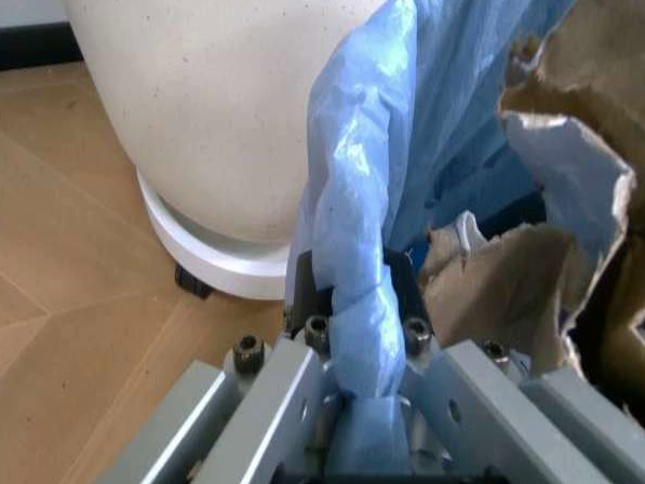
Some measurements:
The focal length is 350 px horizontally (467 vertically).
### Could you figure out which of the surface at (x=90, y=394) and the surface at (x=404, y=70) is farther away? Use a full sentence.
From the camera's viewpoint, the farther of the surface at (x=90, y=394) and the surface at (x=404, y=70) is the surface at (x=90, y=394).

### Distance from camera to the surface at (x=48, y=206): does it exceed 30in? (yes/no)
No

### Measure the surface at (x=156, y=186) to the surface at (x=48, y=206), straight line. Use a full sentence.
The distance separating the surface at (x=156, y=186) and the surface at (x=48, y=206) is roughly 12.2in.

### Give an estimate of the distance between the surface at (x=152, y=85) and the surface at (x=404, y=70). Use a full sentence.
Measured point to point, the surface at (x=152, y=85) and the surface at (x=404, y=70) are 8.8in apart.

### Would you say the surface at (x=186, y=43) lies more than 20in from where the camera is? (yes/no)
No

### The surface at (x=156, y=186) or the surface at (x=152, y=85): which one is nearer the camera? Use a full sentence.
The surface at (x=156, y=186) and the surface at (x=152, y=85) differ in depth, and the closer of them is the surface at (x=152, y=85).

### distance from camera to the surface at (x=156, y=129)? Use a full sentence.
The surface at (x=156, y=129) lies at roughly 11.6in from the camera.

